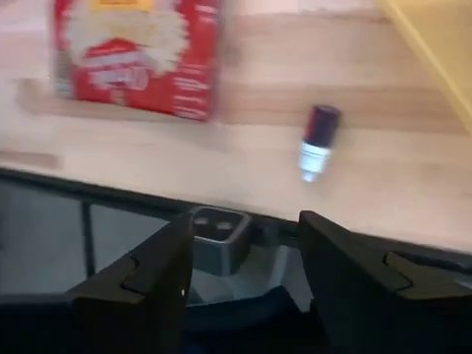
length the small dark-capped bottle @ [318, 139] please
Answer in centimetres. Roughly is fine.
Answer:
Approx. 5 cm
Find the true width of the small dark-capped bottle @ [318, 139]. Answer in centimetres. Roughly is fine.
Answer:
Approx. 2 cm
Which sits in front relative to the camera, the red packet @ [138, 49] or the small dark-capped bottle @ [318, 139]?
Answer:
The small dark-capped bottle
